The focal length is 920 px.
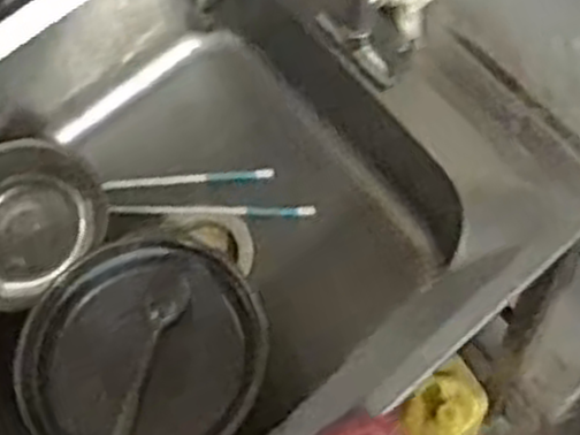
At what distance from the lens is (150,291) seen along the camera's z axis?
87.5cm

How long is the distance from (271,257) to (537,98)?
32.3 cm

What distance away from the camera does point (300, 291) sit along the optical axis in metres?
0.91

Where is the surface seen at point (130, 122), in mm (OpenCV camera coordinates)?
(-174, -106, 1024)

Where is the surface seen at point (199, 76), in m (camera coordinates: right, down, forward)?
(-0.099, -0.158, 1.020)

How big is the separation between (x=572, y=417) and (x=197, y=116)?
0.78m

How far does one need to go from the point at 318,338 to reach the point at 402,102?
0.802 feet

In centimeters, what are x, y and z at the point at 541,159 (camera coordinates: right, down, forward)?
(22.0, -5.1, 78.6)

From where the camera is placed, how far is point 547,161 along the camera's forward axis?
30.83 inches

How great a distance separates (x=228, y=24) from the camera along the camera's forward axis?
39.09 inches

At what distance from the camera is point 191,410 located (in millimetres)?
852

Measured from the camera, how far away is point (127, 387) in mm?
851

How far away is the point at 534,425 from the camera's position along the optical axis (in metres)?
1.43

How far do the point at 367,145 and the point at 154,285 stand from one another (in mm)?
245

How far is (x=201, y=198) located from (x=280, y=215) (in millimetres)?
90

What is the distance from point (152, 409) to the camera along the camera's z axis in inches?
33.36

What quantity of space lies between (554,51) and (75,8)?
0.48 m

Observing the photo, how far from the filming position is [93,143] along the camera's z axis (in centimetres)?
102.0
